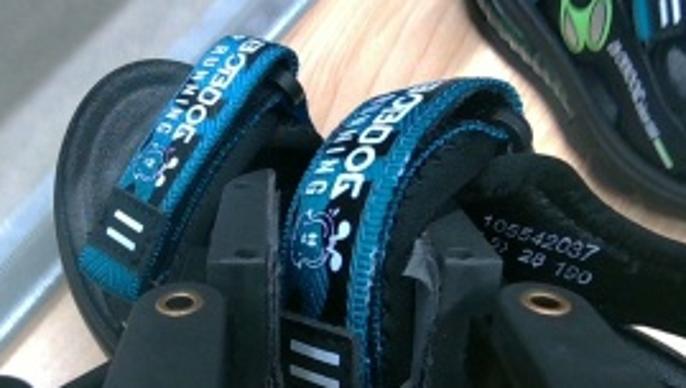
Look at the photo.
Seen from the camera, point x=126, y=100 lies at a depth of 18cm.
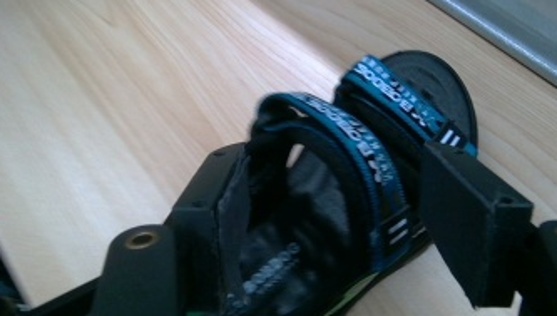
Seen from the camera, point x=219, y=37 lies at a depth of 25cm.
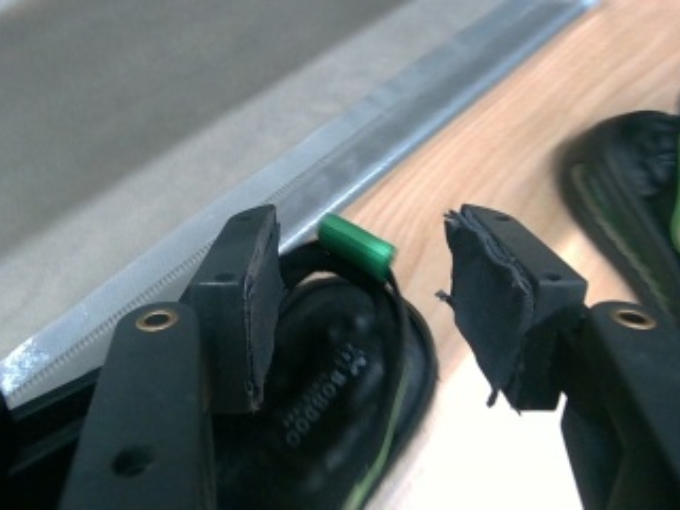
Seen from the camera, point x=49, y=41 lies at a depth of 25cm.
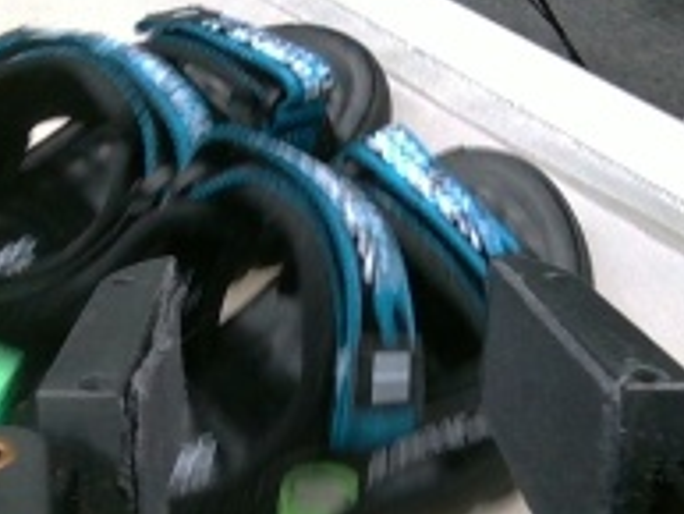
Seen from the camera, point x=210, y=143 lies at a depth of 16cm.
